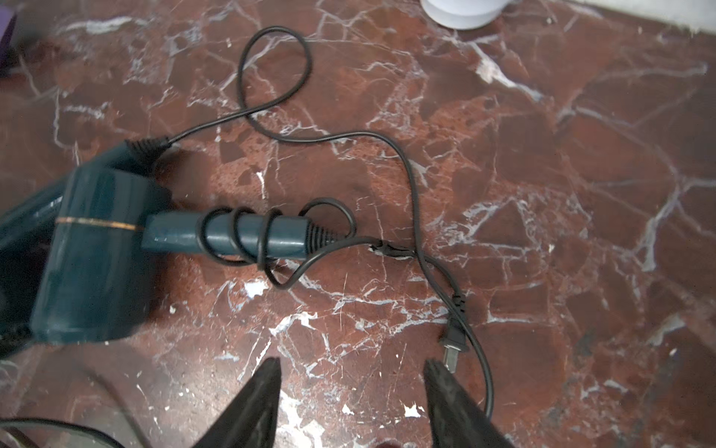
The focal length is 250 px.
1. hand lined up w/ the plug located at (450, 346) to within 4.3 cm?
No.
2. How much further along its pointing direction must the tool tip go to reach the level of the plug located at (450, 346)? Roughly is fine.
About 7 cm.
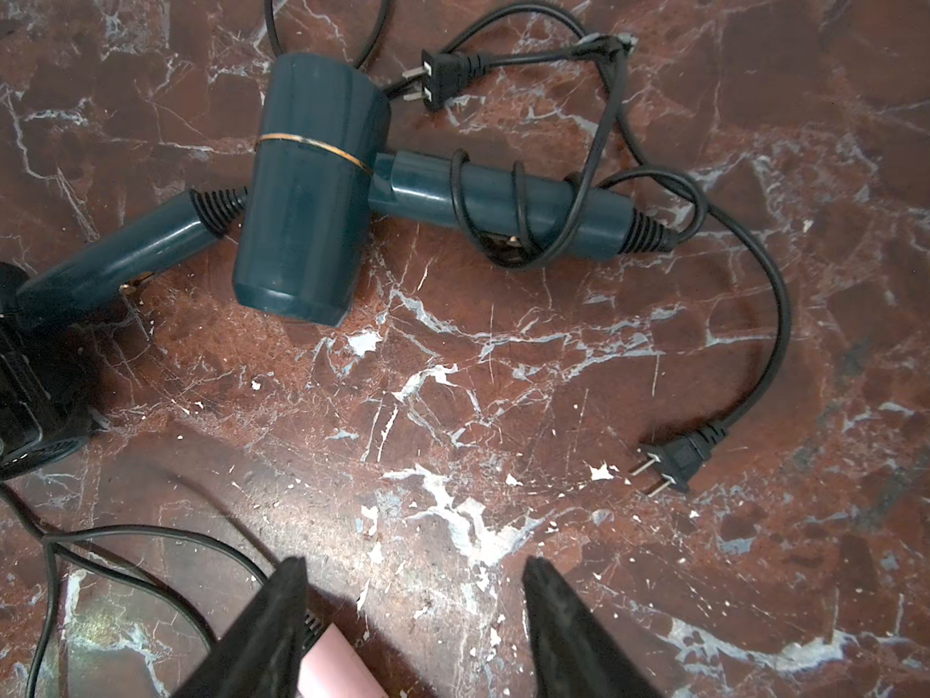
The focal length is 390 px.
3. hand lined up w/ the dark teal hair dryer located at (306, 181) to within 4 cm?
No.
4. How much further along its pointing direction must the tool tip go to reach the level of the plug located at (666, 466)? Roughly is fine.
About 10 cm.
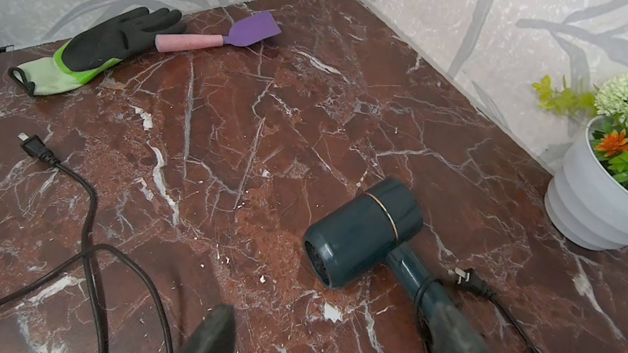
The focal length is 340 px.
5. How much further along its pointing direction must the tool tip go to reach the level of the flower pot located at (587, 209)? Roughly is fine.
About 24 cm.
